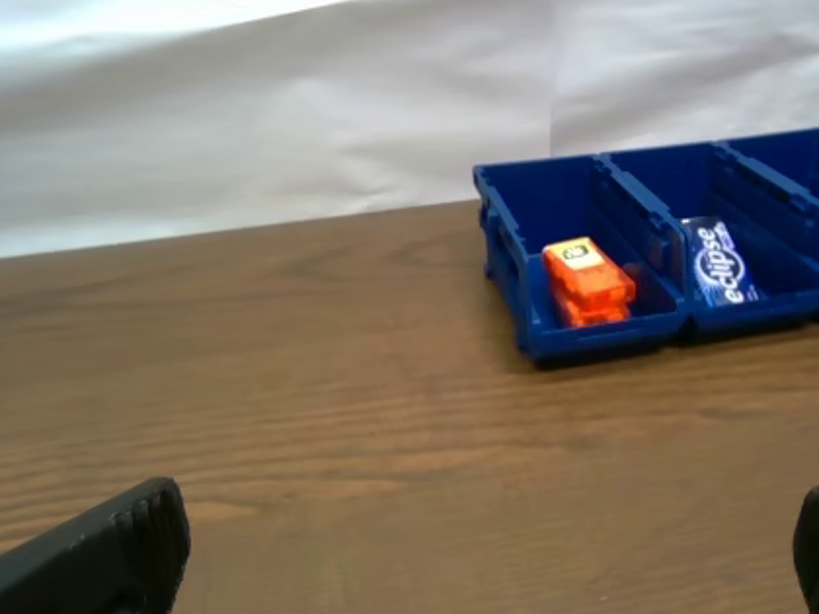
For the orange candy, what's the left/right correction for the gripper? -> 54 mm right.
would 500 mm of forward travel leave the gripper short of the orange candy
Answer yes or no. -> No.
